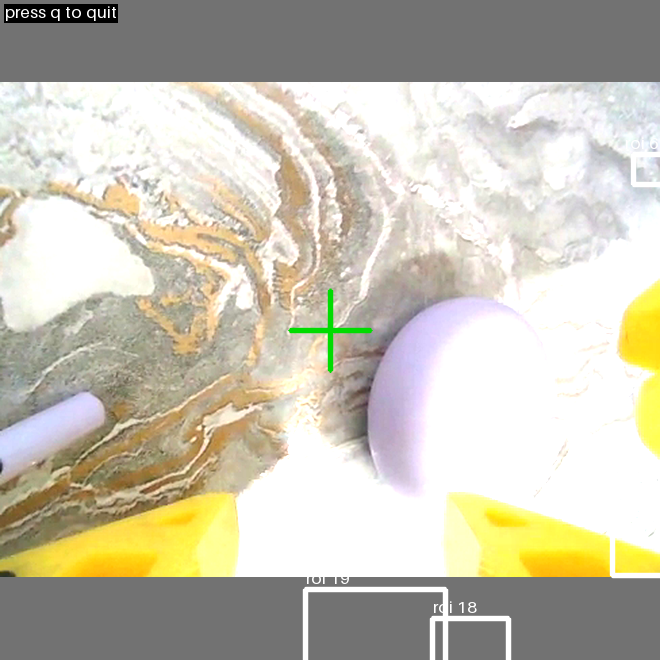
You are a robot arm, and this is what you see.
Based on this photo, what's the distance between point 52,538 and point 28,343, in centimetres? ~3 centimetres
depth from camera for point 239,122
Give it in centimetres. ~9 centimetres
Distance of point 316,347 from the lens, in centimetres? ~11 centimetres
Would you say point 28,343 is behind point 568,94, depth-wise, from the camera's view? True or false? false
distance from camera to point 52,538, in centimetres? ~8 centimetres
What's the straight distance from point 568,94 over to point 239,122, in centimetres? ~11 centimetres
